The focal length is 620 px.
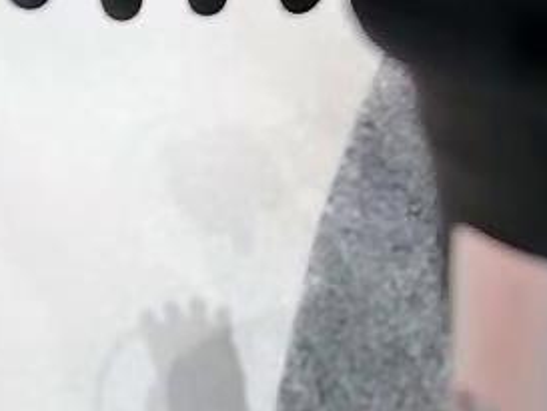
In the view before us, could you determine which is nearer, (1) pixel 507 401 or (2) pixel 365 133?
(1) pixel 507 401

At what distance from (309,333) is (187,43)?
0.362m

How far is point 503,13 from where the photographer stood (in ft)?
0.259

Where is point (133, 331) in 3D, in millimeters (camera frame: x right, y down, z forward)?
(-142, 129, 622)

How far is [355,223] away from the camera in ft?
2.124

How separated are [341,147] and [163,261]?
0.223 meters

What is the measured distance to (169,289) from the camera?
634 mm

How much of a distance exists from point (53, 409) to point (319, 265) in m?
0.300

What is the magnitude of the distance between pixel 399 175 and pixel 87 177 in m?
0.336

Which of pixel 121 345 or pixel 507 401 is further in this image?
pixel 121 345

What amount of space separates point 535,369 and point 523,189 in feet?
0.144

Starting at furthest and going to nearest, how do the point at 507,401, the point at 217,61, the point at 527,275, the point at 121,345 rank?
the point at 217,61 > the point at 121,345 > the point at 507,401 > the point at 527,275

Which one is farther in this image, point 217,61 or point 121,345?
point 217,61

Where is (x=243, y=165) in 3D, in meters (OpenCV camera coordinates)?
(-0.033, -0.043, 0.674)

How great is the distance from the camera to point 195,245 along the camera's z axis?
648 mm

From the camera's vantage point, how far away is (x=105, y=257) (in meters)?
0.649

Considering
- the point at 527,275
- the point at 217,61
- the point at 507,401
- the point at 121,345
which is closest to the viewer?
the point at 527,275

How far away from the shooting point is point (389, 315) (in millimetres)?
616

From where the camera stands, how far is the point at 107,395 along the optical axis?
0.604 metres

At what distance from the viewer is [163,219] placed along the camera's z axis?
660 mm

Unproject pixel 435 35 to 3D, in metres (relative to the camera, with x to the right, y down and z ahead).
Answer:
(0.021, -0.022, 0.084)

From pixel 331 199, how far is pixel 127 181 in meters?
0.221

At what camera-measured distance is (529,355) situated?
122mm
